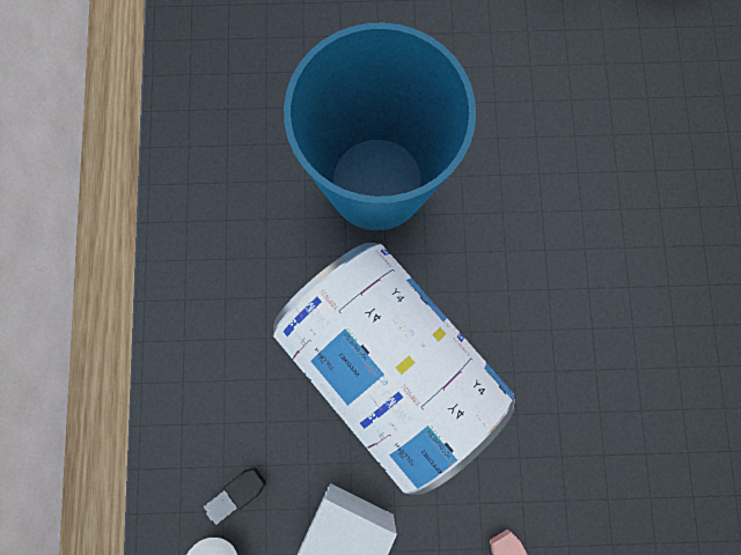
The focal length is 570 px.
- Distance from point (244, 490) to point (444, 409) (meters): 0.13
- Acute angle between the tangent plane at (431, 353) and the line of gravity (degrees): 64
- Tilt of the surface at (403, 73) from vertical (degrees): 8
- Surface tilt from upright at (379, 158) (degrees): 90
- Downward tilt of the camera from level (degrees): 81
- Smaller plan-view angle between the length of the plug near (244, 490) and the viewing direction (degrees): 52
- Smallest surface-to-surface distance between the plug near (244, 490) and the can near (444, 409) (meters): 0.06
